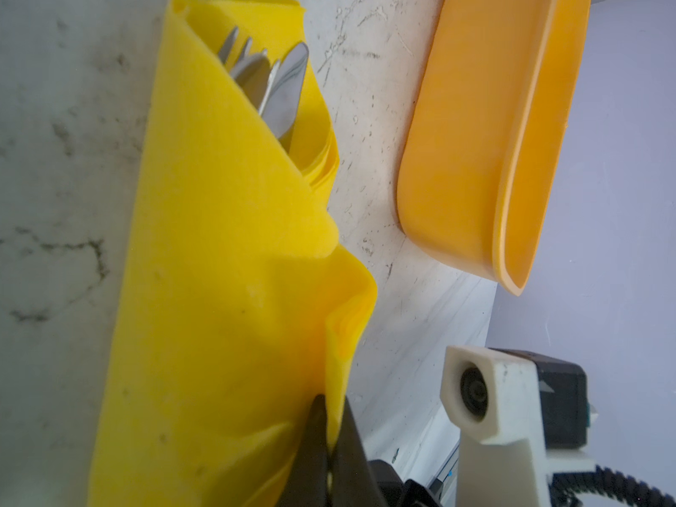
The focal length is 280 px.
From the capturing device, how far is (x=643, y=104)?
444mm

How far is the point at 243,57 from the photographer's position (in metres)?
0.09

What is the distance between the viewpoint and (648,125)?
44.0 cm

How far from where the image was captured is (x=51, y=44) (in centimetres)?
6.1

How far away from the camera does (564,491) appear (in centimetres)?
11.9

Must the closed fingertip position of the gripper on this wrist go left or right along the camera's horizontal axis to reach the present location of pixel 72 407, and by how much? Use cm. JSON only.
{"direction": "left", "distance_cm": 6.8}

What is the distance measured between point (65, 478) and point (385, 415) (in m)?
0.20

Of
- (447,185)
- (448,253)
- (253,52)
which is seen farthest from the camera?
(448,253)

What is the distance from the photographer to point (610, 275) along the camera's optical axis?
0.46 m

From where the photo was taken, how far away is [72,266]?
70 mm

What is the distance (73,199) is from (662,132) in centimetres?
67.4

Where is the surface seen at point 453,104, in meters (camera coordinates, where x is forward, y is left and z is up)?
(0.155, -0.063, 0.076)

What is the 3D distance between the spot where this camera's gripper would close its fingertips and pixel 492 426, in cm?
6.8

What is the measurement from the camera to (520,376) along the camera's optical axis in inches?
4.45

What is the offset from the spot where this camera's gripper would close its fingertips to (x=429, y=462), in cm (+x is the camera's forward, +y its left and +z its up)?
(26.6, -11.7, -19.3)

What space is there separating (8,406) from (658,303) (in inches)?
25.98

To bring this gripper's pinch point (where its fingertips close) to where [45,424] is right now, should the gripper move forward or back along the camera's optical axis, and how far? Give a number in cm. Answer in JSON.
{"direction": "back", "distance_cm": 2.3}

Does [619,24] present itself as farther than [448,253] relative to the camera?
Yes

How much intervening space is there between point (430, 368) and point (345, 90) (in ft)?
0.86

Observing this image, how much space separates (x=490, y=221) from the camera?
0.449ft

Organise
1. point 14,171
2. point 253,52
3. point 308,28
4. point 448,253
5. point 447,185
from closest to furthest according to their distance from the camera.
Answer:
point 14,171 < point 253,52 < point 308,28 < point 447,185 < point 448,253

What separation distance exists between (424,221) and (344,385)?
0.366 ft

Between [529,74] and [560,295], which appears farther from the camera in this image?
[560,295]

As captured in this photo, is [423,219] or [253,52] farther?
[423,219]

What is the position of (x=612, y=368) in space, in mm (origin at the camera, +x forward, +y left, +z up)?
(459, -430, -168)

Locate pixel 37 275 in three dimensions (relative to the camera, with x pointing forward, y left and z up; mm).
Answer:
(66, 71, -5)

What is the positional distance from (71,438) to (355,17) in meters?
0.18
